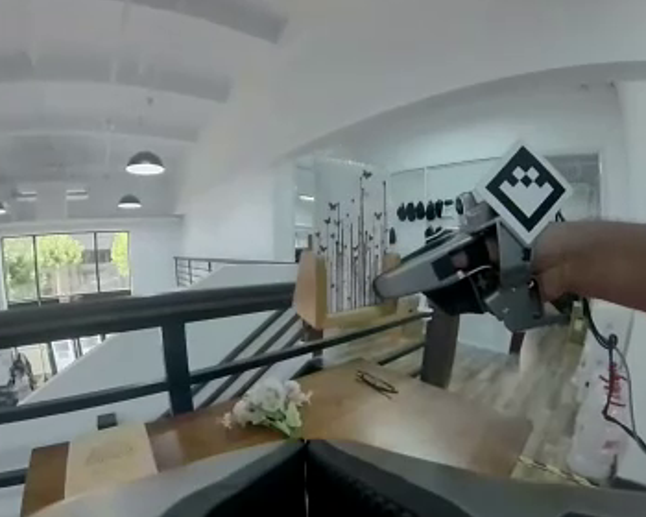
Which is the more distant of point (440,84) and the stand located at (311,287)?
point (440,84)

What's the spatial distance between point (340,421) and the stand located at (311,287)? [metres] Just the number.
0.48

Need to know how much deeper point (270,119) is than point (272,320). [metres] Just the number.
0.77

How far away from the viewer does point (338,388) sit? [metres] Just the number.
0.73

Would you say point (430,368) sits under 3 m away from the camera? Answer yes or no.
Yes

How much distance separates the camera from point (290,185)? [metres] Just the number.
3.69

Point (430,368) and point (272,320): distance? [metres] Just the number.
1.41

